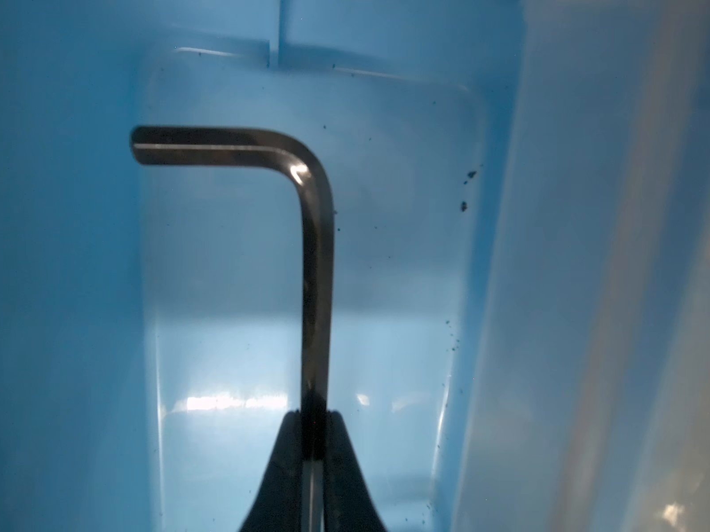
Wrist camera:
What distance is the spot at pixel <462, 273> from the camera at?
A: 30 cm B: 15 cm
B

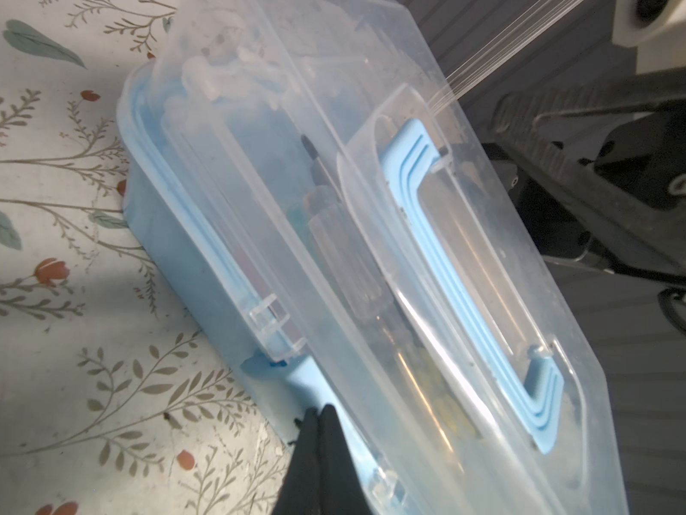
What distance is the spot at pixel <429, 252> from the camera at?
A: 3 cm B: 20 cm C: 11 cm D: 5 cm
C

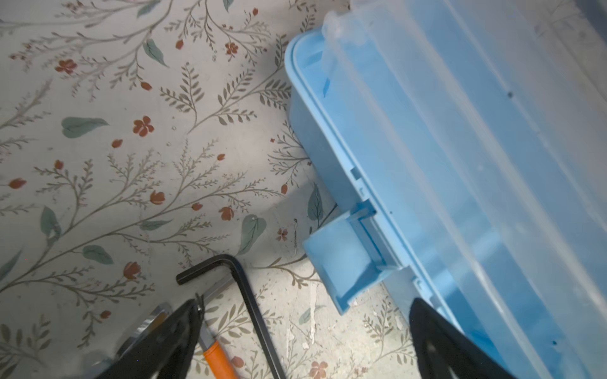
What distance is the spot at pixel <110, 339> from the camera at?
A: 15 cm B: 9 cm
A

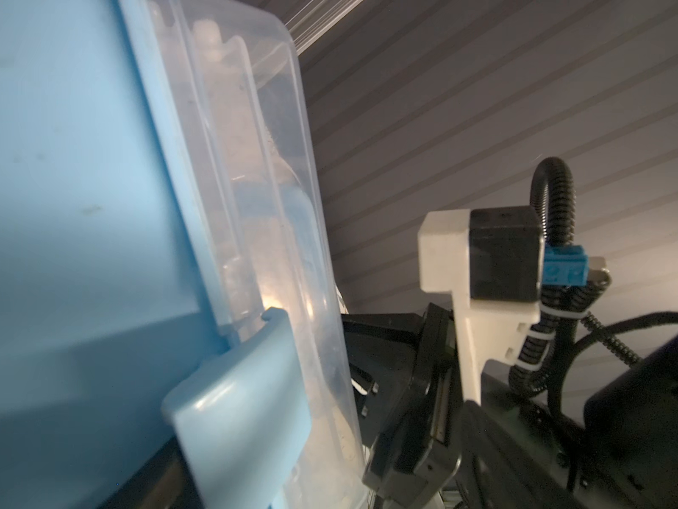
What distance is the spot at pixel <26, 86> from the camera at?
A: 14 cm B: 9 cm C: 6 cm
C

